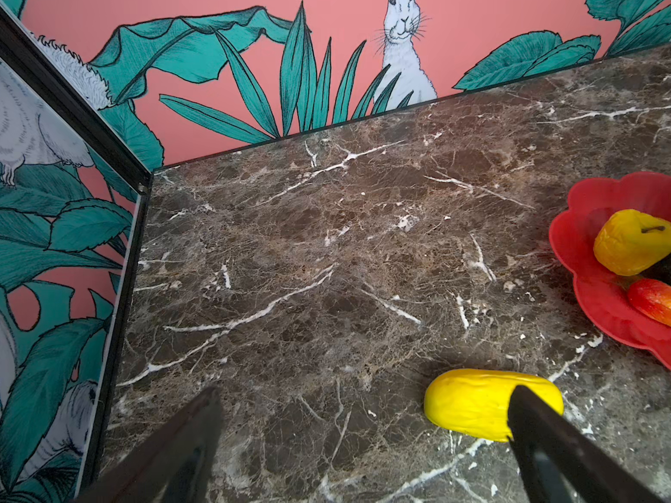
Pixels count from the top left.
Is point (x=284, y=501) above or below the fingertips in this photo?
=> In the photo, point (x=284, y=501) is below the fingertips.
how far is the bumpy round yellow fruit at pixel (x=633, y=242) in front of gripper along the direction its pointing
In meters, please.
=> 0.221 m forward.
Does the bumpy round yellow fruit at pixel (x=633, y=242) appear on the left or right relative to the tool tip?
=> Right, that's it.
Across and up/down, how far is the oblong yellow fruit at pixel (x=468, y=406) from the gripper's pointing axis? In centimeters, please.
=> To line the gripper up with the oblong yellow fruit at pixel (x=468, y=406) in its own frame, it should move 9.6 cm to the right and 16.3 cm down.
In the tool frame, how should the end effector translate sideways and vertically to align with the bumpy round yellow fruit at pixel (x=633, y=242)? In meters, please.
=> Move 0.302 m to the right and 0.061 m down.
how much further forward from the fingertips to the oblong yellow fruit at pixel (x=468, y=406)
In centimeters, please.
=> Approximately 11.1 cm.
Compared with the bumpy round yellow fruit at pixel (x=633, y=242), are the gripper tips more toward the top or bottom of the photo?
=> The gripper tips are closer to the bottom edge than the bumpy round yellow fruit at pixel (x=633, y=242).
